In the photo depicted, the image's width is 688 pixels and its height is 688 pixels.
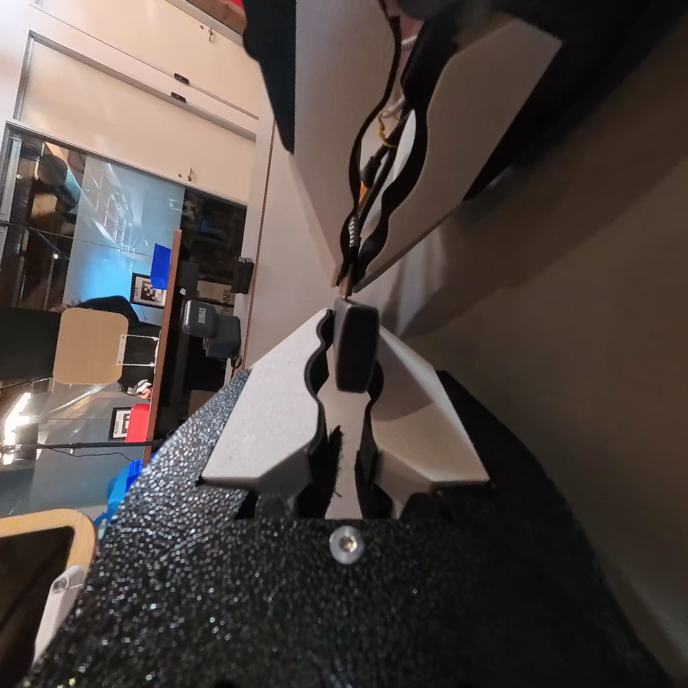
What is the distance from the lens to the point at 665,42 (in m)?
0.073

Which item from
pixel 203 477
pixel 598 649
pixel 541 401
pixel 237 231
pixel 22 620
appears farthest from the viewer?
pixel 237 231

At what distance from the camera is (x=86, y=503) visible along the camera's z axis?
3000mm

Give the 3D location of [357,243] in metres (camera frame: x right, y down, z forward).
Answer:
(0.006, -0.047, 0.134)

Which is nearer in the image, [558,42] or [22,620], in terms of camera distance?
[558,42]

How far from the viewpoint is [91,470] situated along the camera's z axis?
9.931 feet

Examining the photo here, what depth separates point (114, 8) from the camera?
3158 millimetres

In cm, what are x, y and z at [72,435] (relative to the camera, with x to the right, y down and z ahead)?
(-279.9, 94.1, 297.7)

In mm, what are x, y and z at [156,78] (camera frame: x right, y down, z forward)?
(-2156, -3043, 3310)

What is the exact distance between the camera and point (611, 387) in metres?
0.074

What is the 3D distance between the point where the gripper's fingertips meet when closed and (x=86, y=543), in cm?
41.4

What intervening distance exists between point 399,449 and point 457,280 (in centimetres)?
7.9

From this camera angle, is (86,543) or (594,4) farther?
(86,543)

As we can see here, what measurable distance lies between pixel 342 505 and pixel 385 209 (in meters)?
0.161

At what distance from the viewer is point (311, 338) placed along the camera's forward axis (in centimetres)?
11.1

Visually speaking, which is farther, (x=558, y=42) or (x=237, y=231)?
(x=237, y=231)

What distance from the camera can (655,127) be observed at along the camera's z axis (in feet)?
0.239

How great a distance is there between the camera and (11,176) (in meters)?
2.777

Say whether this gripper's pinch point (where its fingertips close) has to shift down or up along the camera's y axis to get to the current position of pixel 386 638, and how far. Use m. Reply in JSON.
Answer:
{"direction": "down", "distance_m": 0.056}

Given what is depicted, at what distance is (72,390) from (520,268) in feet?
13.593

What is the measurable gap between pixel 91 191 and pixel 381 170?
167.75 inches

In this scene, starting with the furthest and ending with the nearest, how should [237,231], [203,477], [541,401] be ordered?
[237,231]
[541,401]
[203,477]

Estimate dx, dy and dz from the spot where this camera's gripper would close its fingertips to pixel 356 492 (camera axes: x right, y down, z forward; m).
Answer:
(0.007, 0.099, 0.010)

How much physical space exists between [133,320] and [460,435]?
6.101 ft

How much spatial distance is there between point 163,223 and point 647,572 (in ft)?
14.006

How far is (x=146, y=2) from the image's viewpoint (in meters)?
3.312

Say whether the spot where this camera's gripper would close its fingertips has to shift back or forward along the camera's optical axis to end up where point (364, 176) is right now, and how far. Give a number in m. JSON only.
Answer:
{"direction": "forward", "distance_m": 0.023}
